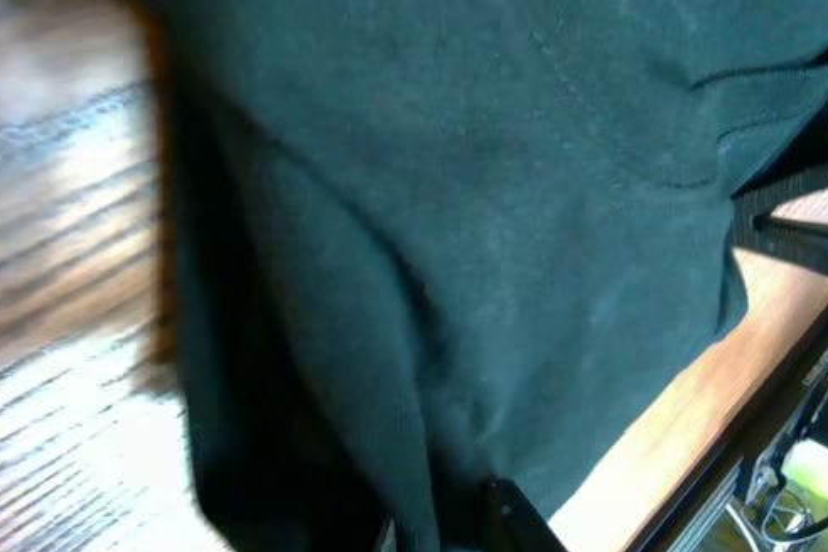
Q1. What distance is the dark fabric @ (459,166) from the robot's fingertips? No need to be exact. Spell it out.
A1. seven centimetres

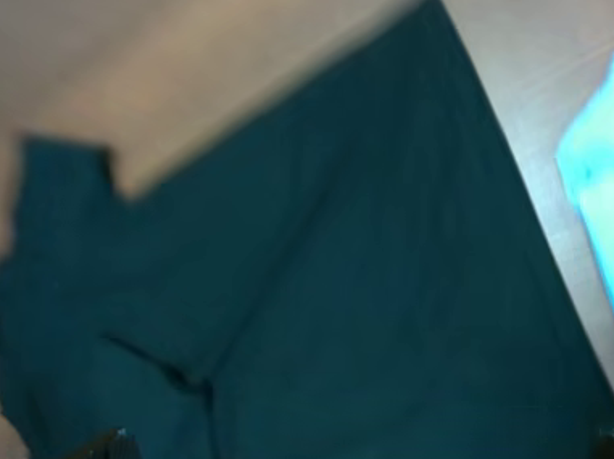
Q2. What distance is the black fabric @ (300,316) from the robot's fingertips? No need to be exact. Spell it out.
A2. thirty-nine centimetres

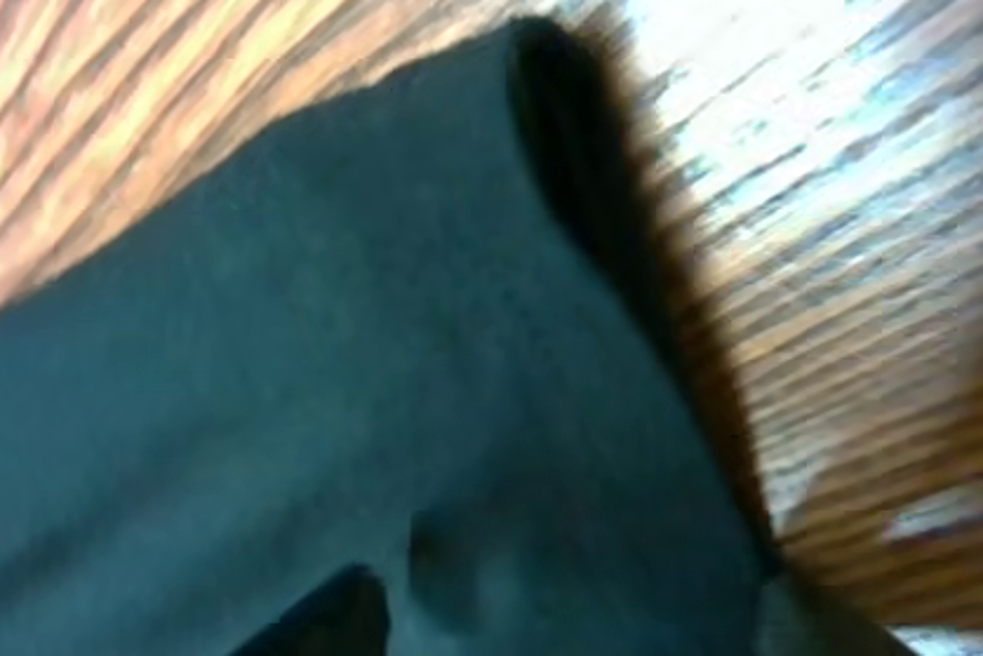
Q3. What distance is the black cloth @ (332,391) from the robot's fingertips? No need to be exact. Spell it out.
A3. five centimetres

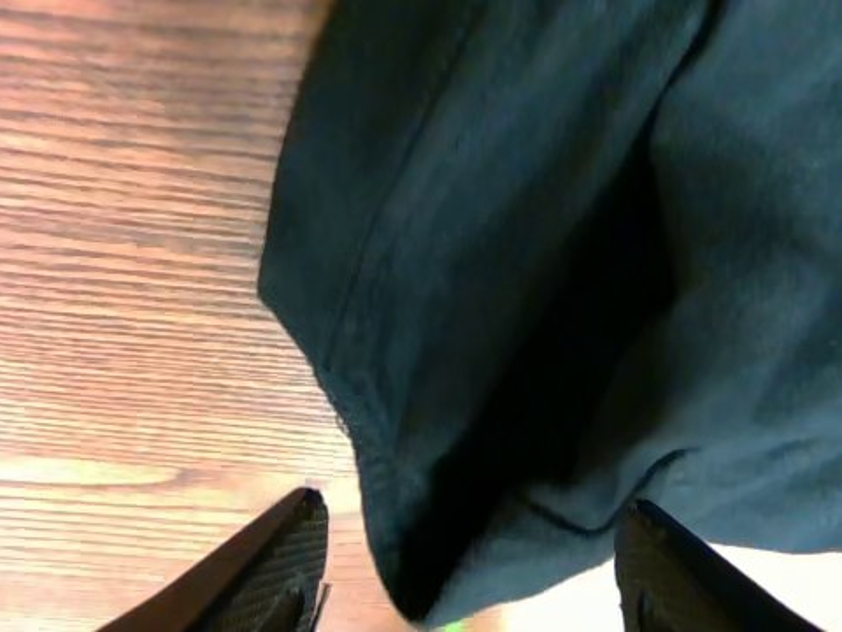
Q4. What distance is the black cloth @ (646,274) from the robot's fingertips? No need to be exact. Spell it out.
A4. six centimetres

